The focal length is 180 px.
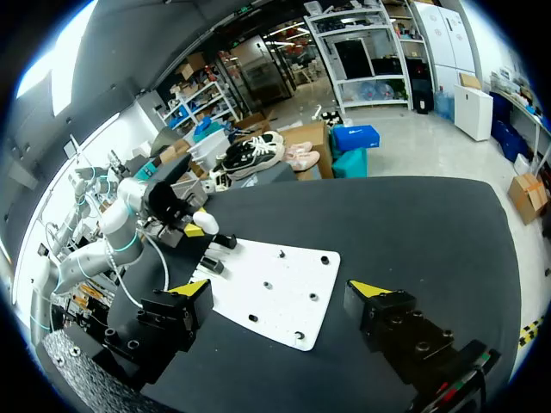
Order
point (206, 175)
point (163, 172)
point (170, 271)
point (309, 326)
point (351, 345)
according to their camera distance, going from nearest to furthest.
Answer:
point (351, 345)
point (309, 326)
point (170, 271)
point (163, 172)
point (206, 175)

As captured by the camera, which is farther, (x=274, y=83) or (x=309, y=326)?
(x=274, y=83)

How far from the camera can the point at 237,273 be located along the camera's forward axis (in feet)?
1.072

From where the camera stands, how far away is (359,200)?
13.13 inches

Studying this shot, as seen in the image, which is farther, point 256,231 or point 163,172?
point 163,172

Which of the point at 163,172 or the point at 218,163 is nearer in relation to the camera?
the point at 218,163

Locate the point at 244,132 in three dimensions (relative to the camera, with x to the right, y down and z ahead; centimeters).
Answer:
(-52.7, -127.8, 254.9)

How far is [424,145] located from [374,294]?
209.2 cm

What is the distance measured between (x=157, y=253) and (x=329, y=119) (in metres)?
1.627

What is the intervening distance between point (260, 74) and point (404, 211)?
5020 mm

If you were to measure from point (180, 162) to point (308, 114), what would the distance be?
244.2cm

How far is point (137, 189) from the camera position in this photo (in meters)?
0.358

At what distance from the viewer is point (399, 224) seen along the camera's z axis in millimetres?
262

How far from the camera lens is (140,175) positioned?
165.9 centimetres

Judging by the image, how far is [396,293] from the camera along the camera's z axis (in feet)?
0.233

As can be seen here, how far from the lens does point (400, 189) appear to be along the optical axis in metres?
0.305

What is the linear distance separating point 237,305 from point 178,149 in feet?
7.779

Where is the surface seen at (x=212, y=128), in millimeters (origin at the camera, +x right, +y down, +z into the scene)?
(-1013, -1324, 2388)

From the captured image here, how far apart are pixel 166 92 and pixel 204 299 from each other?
18.423 ft

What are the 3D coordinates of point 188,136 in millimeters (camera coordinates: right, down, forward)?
(-1453, -1285, 2466)

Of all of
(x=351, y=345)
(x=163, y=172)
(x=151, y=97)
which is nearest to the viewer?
(x=351, y=345)

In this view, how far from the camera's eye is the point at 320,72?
416.7cm

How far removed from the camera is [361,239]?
0.916 ft
